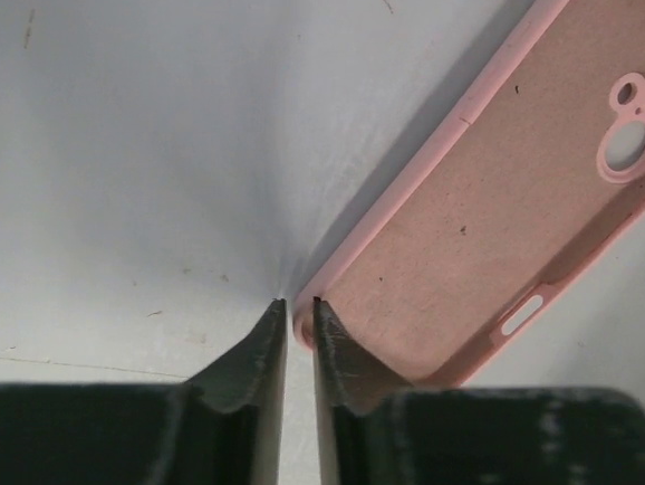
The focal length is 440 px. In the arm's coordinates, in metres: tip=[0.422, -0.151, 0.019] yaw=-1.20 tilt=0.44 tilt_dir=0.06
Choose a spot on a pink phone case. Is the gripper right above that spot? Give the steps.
Pink phone case: pixel (509, 200)
Going straight down, the gripper lands at: (296, 298)
Offset right in the image: about 0.073 m
Offset up in the image: about 0.033 m
Image right, in the arm's axes = (cos(yaw), sin(yaw)) = (cos(-1.20), sin(-1.20)) = (0.362, -0.932)
Image up, in the arm's axes = (-sin(yaw), cos(yaw)) = (0.932, 0.362)
Move = offset right * image right + offset up * image up = 0.073 * (0.362, -0.932) + 0.033 * (0.932, 0.362) = (0.057, -0.056) m
New position = tip + move = (0.422, -0.151) + (0.057, -0.056) = (0.479, -0.207) m
Length of the move = sqrt(0.057^2 + (-0.056)^2) = 0.080 m
Lined up (within 0.02 m)? 0.080 >= 0.02, so no
